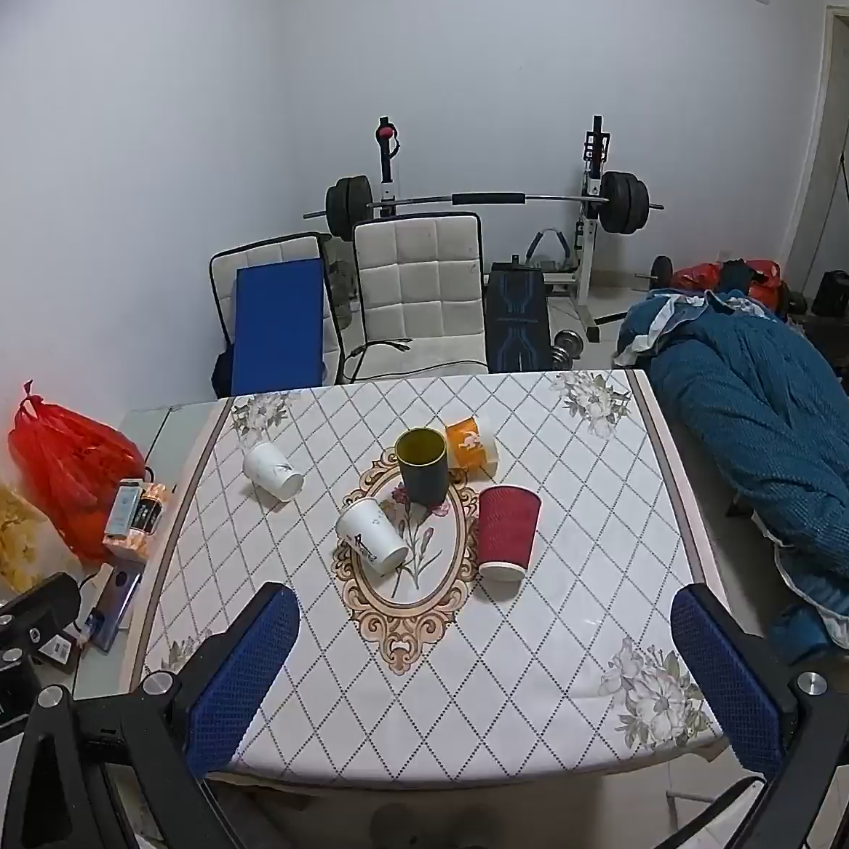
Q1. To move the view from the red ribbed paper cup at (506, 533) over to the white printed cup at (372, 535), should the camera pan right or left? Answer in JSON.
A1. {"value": "left"}

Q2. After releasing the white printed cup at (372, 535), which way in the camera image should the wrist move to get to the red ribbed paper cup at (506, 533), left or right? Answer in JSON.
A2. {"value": "right"}

